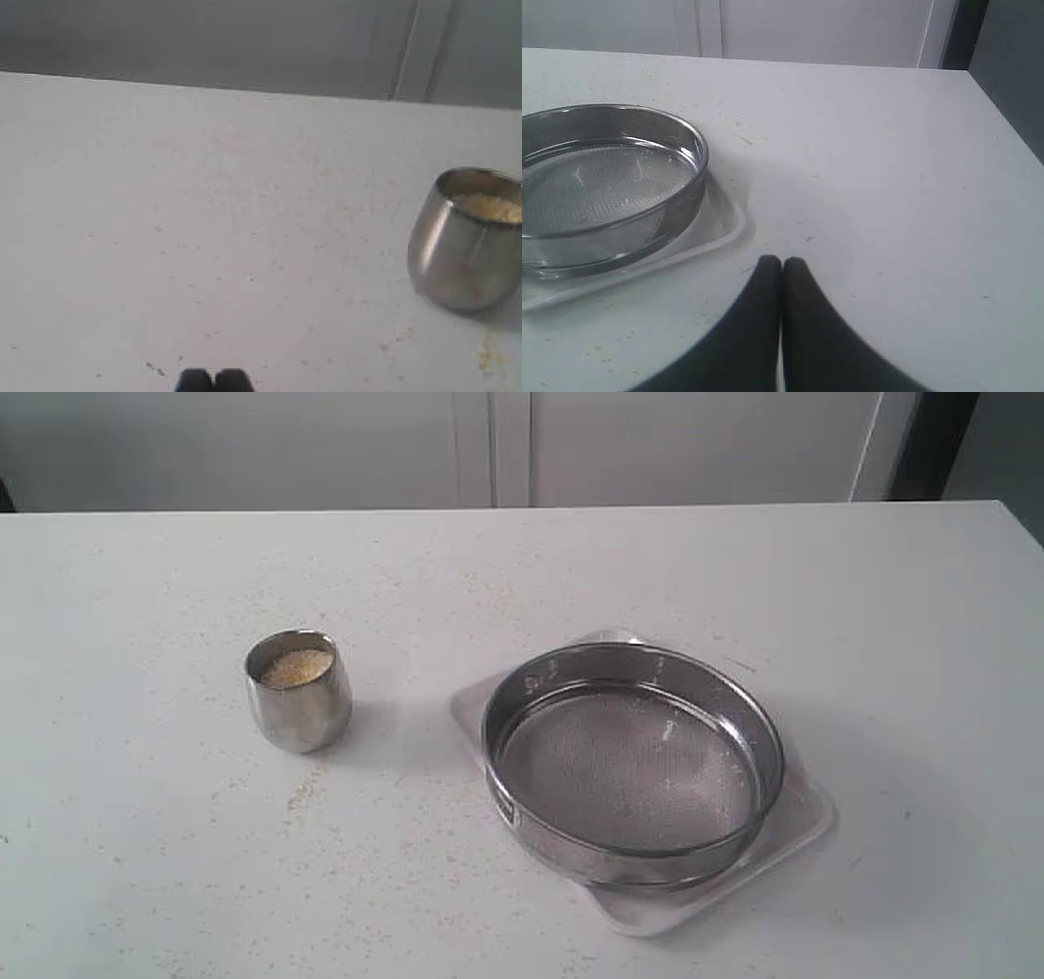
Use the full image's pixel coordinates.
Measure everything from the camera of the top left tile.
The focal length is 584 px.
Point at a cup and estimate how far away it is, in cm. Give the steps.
Pixel: (476, 240)
Edge pixels: (448, 310), (498, 172)
Size in pixels = sqrt((498 - 448)**2 + (310 - 172)**2) = 147 px
Real size ~ 9.6 cm
Distance = focal length * real size / size in pixels = 584 * 9.6 / 147 = 38.1 cm
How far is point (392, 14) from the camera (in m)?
1.019
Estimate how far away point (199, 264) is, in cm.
41.6
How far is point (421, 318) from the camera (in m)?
0.382
